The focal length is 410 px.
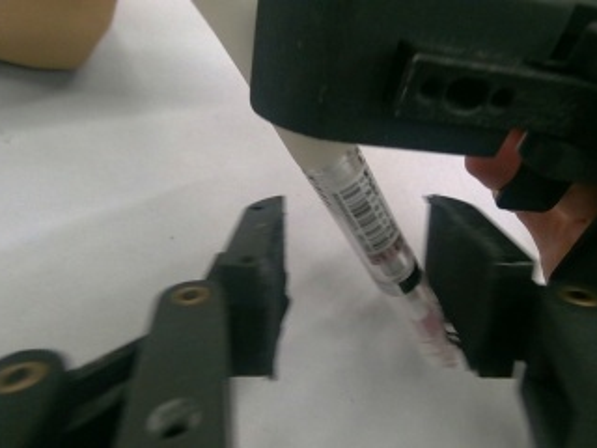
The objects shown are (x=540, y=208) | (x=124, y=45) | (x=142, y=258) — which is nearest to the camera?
(x=540, y=208)

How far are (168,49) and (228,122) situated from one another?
0.038m

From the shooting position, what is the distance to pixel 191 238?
132mm

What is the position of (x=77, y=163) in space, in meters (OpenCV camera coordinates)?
(-0.065, -0.018, 0.121)

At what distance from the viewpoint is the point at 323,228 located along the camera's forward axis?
17.0cm

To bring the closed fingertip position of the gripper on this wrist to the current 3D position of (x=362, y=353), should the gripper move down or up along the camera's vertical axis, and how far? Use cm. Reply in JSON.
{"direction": "down", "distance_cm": 4.1}

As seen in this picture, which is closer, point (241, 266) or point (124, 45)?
point (241, 266)

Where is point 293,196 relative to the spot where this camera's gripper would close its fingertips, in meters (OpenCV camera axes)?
(-0.016, -0.019, 0.055)

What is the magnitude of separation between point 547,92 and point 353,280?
0.126 metres

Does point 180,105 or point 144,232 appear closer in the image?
point 144,232

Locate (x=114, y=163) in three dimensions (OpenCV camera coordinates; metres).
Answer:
(-0.057, -0.019, 0.128)

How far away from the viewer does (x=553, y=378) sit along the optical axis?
74mm

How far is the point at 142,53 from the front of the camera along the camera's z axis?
0.156 metres

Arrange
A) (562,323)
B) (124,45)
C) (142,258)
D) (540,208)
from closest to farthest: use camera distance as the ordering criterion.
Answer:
(562,323) → (540,208) → (142,258) → (124,45)

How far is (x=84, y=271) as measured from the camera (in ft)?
0.356

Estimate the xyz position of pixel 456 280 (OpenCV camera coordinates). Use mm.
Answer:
(39, 14, 98)

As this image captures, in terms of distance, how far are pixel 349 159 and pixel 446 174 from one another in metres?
0.219

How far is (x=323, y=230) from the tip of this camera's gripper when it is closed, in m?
0.057

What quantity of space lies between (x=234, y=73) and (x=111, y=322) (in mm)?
122

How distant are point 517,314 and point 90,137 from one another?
0.418 feet

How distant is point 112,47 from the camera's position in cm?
14.9

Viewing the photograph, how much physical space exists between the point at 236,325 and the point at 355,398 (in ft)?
0.249

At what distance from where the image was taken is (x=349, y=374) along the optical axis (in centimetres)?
14.3

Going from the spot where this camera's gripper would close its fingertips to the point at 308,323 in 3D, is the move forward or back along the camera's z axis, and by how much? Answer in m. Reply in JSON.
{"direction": "forward", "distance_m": 0.030}

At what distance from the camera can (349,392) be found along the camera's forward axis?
0.456 ft

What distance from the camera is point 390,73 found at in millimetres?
46

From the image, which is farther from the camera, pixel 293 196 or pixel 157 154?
pixel 293 196
